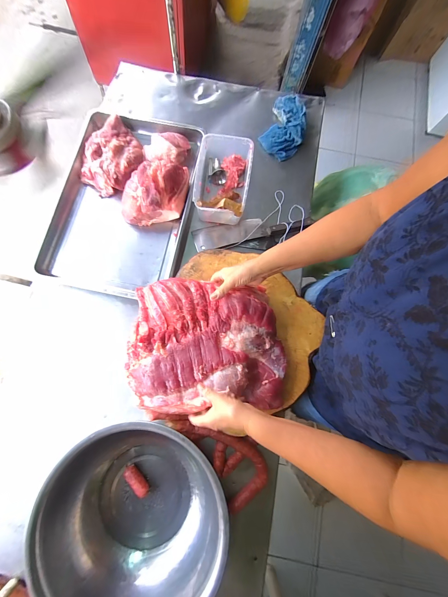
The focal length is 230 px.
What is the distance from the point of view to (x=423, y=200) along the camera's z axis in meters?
0.232

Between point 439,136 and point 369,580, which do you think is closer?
point 369,580

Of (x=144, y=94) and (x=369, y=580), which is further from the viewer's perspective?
(x=369, y=580)

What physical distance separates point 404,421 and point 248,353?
0.315 meters

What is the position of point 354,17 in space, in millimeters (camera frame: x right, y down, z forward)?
(710, -1543, 1376)

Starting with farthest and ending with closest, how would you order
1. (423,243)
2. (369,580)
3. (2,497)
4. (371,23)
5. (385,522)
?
(371,23) > (369,580) > (2,497) > (385,522) > (423,243)

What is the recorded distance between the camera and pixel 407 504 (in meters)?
0.250

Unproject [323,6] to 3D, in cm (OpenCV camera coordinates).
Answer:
(48.0, -141.8, 121.0)

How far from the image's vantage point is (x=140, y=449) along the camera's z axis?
553 millimetres

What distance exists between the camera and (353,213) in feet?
1.308

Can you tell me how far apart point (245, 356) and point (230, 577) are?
50.2cm

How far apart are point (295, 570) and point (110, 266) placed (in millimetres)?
1519

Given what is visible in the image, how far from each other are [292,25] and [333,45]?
50.9cm

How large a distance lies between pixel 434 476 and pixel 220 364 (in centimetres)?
33.1

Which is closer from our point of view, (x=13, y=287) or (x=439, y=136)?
(x=13, y=287)

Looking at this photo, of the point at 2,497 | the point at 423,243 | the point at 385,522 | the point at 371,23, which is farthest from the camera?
the point at 371,23

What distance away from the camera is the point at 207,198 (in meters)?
0.750

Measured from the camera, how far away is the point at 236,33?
6.102 feet

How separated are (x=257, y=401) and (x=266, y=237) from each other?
1.516 feet

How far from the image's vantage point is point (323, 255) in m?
0.435

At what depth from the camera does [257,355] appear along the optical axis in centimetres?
51.5

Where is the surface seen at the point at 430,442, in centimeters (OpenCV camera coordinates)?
(16.6, 11.7, 19.1)

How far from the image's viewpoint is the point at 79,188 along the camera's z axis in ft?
2.356
